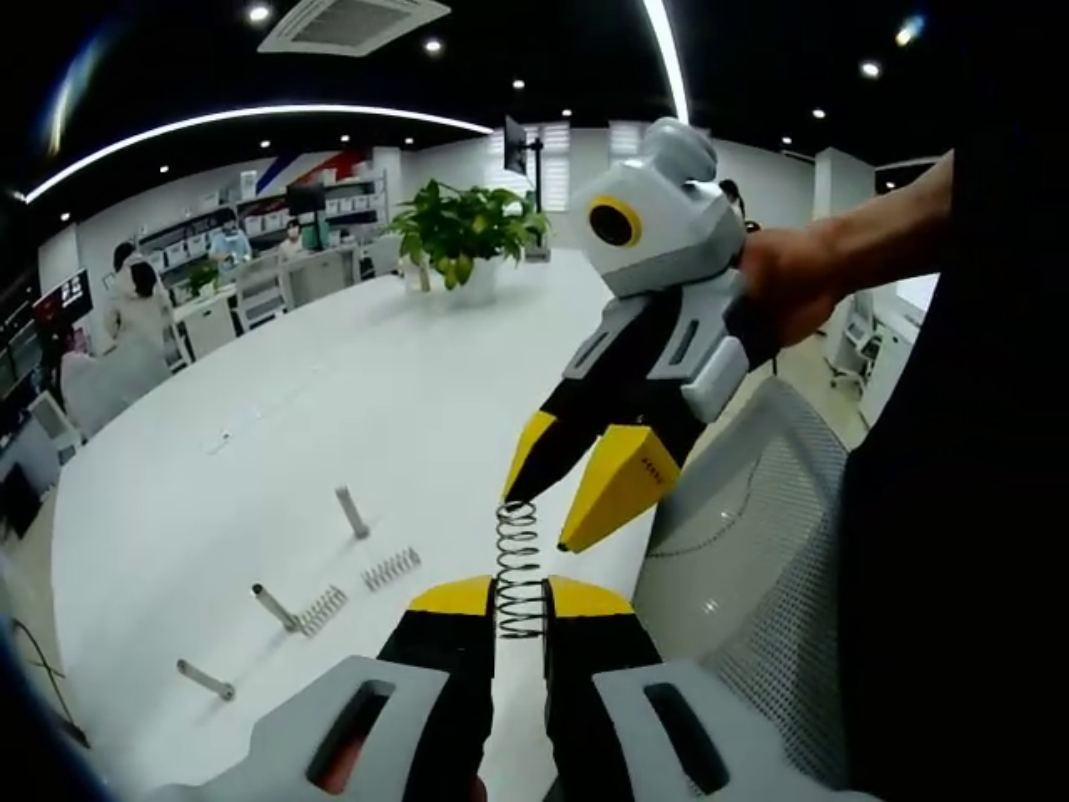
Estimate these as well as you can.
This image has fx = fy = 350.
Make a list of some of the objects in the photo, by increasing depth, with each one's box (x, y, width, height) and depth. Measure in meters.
1. metal pin: [252, 583, 47, 50]; 0.173 m
2. gray mesh chair: [635, 379, 212, 411]; 0.214 m
3. metal pin: [336, 485, 33, 55]; 0.286 m
4. green potted plant: [389, 180, 159, 114]; 0.728 m
5. white office chair: [366, 234, 35, 42]; 1.440 m
6. black monitor: [504, 117, 24, 60]; 1.667 m
7. white office chair: [234, 254, 55, 78]; 2.220 m
8. black monitor: [287, 182, 39, 35]; 2.885 m

